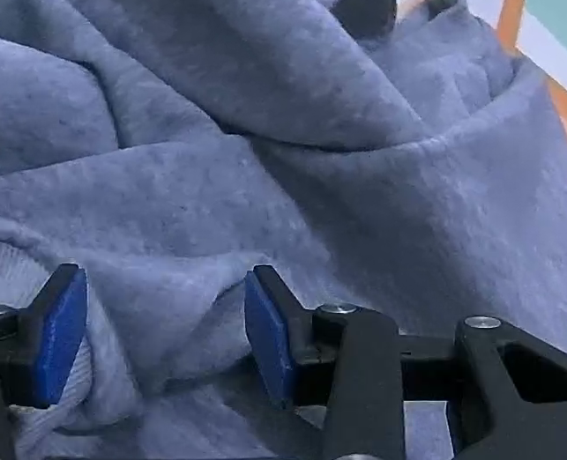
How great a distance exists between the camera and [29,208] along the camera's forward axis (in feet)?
0.724

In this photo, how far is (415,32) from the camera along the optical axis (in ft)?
1.264

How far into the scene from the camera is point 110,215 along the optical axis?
0.238 metres

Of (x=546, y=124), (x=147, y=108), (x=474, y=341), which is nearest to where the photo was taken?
(x=474, y=341)

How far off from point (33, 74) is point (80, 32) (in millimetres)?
30

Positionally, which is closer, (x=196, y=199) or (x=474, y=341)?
(x=474, y=341)

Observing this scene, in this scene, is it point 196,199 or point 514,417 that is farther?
point 196,199

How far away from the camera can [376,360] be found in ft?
0.300

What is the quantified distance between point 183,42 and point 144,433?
0.155m

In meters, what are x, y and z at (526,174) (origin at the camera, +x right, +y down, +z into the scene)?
(0.129, -0.026, 0.331)

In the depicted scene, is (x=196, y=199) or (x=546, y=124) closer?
(x=196, y=199)

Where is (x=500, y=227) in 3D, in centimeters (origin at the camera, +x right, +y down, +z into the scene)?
(9.2, 0.1, 27.0)

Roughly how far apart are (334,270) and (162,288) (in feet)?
0.325

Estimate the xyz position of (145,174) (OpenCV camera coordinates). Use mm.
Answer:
(-52, -21, 241)

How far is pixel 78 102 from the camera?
0.740ft

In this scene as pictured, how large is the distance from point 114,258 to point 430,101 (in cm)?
19.9

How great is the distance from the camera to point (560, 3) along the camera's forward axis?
23.40 inches

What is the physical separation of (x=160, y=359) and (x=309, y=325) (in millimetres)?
108

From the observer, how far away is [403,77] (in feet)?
1.170

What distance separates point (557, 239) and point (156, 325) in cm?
23.9

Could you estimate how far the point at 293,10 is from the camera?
233mm

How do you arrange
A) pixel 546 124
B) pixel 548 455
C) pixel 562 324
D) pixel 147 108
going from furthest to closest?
1. pixel 546 124
2. pixel 562 324
3. pixel 147 108
4. pixel 548 455

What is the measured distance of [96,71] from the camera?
23.2 cm
